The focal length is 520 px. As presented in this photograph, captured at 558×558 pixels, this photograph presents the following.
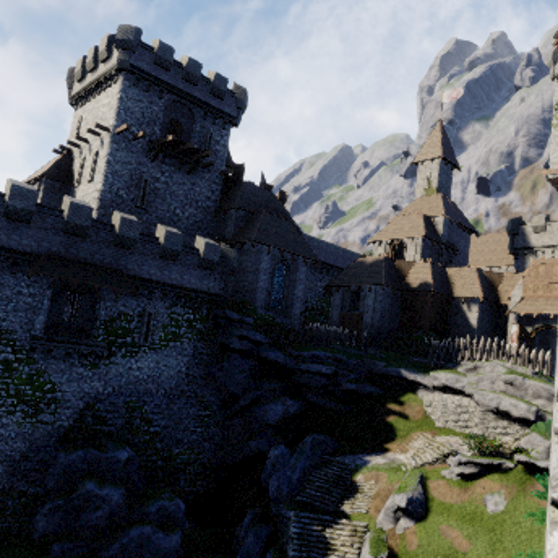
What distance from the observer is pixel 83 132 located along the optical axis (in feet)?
143

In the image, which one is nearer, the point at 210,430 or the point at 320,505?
the point at 320,505

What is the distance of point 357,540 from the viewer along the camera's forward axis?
25654mm

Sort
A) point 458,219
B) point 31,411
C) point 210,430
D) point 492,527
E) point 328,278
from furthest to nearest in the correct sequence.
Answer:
point 328,278 → point 458,219 → point 210,430 → point 31,411 → point 492,527

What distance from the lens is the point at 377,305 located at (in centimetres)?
4486

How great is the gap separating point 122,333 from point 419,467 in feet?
64.6

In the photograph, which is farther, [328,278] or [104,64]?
[328,278]

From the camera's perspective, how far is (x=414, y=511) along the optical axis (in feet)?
83.9

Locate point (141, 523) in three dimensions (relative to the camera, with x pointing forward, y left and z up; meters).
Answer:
(28.32, 7.29, -13.17)

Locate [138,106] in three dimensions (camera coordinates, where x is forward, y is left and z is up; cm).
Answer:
(4026, 1043, 1300)

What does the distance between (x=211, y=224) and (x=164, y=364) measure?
13920 mm

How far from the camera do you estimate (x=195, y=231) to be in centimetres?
4308

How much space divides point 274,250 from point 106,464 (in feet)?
63.8

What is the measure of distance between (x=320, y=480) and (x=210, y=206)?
24.0m

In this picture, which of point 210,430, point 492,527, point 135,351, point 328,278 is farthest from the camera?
point 328,278

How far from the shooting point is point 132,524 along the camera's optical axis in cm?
2821

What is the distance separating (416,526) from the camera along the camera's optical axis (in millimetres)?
25306

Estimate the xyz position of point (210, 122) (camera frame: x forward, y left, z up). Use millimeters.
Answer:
(44308, 5626, 13098)

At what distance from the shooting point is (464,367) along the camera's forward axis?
35690mm

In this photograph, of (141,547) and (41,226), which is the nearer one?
(141,547)

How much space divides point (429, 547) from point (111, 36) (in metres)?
40.6

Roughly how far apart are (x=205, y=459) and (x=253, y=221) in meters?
18.4

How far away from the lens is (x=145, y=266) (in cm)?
3371
